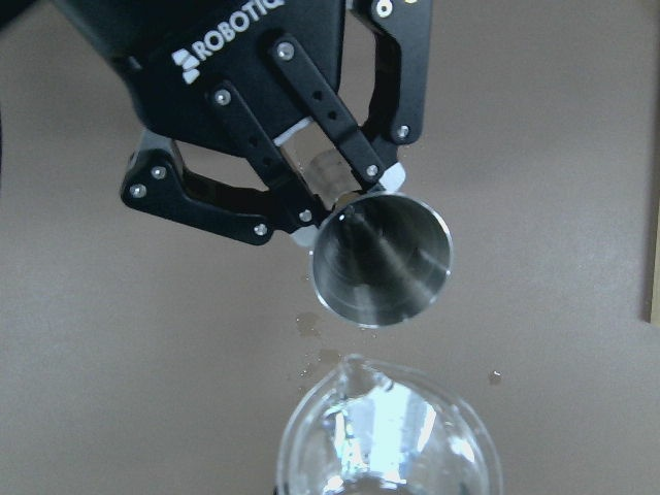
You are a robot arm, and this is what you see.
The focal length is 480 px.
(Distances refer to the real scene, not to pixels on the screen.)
Distance from pixel (572, 358) to pixel (175, 246)? Say it as you would aloud.
Answer:
Thirty-five centimetres.
Work out how far pixel (493, 341) is from the camera's viewpoint. Say it as you would aloud.
Answer:
Forty centimetres.
How far away from the viewer does pixel (188, 415) sit? Say it as you would aloud.
Answer:
Forty centimetres.
Find the depth of pixel (153, 438). Say it as you would aloud.
Answer:
Forty centimetres.
